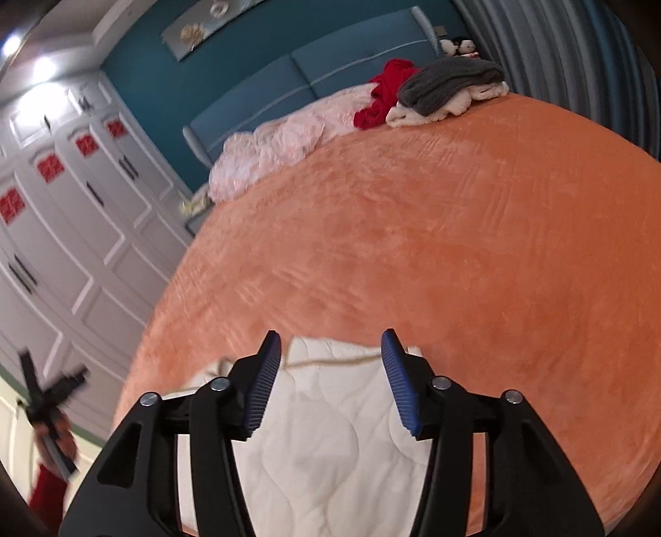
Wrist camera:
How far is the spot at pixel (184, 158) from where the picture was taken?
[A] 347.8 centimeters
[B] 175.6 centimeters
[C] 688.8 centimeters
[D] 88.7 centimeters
[B]
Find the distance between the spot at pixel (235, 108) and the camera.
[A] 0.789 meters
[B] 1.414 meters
[B]
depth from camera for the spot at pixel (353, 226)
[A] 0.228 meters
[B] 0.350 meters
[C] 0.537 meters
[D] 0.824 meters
[C]
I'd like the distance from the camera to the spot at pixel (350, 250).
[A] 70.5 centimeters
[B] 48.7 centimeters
[B]
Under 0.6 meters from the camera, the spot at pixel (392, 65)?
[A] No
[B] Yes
[A]
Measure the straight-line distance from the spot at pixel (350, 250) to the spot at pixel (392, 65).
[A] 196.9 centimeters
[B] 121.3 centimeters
[B]
